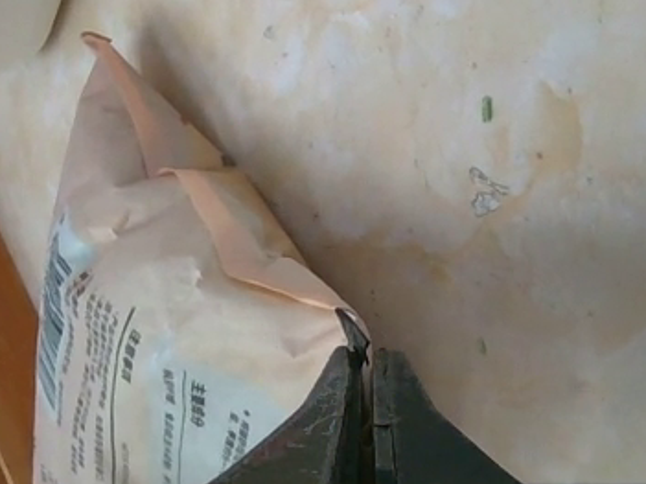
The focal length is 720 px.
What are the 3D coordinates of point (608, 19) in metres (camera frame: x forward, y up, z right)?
(0.144, 0.046, 0.059)

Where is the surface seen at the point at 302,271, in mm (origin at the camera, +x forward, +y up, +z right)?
(189, -8, -5)

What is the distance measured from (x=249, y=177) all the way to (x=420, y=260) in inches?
3.19

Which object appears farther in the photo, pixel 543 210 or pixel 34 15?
pixel 34 15

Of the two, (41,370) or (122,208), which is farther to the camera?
(41,370)

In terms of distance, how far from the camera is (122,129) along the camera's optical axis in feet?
0.792

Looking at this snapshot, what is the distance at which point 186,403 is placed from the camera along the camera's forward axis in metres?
0.204

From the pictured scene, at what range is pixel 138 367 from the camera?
8.36 inches

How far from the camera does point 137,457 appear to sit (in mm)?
226

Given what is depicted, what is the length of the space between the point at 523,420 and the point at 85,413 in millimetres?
140

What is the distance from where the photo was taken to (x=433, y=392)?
20.4 centimetres

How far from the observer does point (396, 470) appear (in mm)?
84

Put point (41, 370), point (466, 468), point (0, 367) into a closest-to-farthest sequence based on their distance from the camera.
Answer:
point (466, 468)
point (41, 370)
point (0, 367)

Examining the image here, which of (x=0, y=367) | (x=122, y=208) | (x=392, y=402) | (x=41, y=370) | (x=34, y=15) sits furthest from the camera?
(x=0, y=367)

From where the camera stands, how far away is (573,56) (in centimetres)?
15.2

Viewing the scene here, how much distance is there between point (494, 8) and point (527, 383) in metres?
0.091

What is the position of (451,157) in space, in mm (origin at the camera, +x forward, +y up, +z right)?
(183, 22, 33)

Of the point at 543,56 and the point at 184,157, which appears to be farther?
the point at 184,157

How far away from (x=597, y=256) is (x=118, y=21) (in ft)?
0.745

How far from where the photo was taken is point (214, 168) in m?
0.232

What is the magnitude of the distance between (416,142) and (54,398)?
15.4 cm

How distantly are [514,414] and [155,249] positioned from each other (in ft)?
0.357

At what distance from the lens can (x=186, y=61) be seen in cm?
27.1
